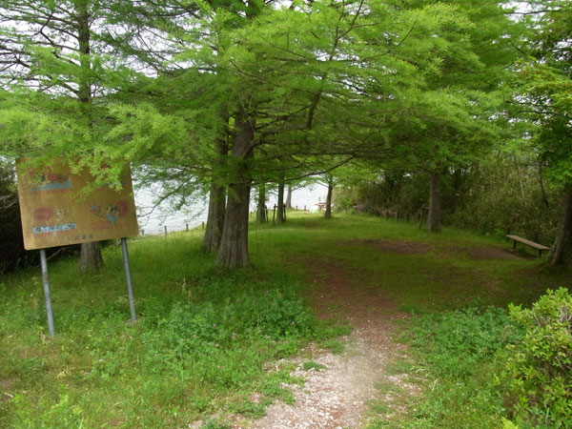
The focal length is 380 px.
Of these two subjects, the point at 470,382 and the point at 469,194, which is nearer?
the point at 470,382

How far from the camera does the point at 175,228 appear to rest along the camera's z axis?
18.5m

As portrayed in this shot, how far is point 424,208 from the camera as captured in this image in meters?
17.7

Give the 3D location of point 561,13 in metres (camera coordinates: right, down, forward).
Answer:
(4.20, -3.06, 5.83)

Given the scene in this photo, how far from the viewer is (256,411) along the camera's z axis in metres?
3.37

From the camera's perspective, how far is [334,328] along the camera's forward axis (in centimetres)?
561

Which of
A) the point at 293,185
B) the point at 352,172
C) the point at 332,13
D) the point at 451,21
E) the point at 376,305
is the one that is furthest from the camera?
the point at 293,185

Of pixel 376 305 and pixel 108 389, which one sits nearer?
pixel 108 389

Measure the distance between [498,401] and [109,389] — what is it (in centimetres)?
360

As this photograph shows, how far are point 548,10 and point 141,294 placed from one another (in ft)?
29.1

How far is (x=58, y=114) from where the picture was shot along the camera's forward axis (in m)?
4.77

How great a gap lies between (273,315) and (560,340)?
3496 millimetres

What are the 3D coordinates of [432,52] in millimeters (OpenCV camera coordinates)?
(2078, -2294, 5434)

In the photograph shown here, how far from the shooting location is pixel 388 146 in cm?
597

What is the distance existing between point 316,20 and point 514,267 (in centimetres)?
838

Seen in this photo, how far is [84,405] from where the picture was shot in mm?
3459

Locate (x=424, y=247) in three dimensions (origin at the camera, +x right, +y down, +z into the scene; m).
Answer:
(4.39, 1.04, 12.12)

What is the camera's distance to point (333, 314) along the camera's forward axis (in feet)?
20.5

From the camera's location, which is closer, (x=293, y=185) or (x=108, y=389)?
(x=108, y=389)

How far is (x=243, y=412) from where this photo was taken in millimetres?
3391

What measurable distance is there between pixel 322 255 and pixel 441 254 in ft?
11.5

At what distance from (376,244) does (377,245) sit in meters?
0.17

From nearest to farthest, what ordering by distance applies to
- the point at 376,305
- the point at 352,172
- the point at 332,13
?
1. the point at 332,13
2. the point at 376,305
3. the point at 352,172
